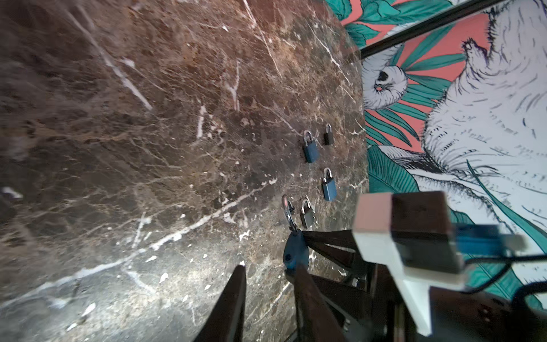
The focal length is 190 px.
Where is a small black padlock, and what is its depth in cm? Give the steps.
Pixel: (329, 139)
Opposite edges: (327, 124), (329, 144)
Apparent size = √((329 − 327)² + (144 − 124)²) = 20 px
Physical size ≈ 5.1 cm
Distance from the camera = focal length × physical size / apparent size = 190 × 5.1 / 20 = 48.4 cm
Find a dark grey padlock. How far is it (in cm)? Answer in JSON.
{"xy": [306, 214], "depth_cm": 37.3}
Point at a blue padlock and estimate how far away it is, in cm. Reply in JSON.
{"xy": [329, 185], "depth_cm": 44.6}
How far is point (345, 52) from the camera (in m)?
0.626
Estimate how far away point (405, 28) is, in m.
0.696
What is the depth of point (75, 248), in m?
0.147
